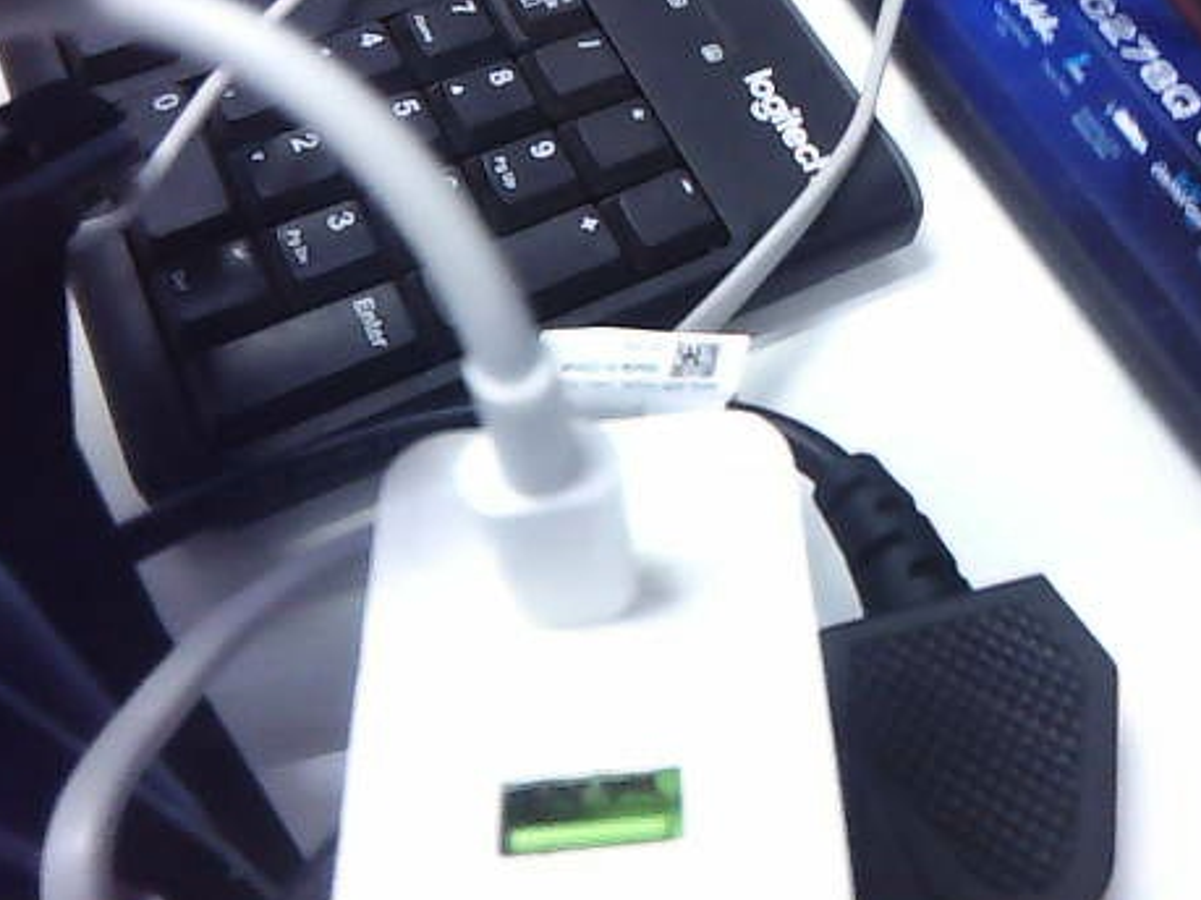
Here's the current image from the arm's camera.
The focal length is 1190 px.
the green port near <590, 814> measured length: 1.3 centimetres
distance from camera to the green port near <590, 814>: 8.5 centimetres
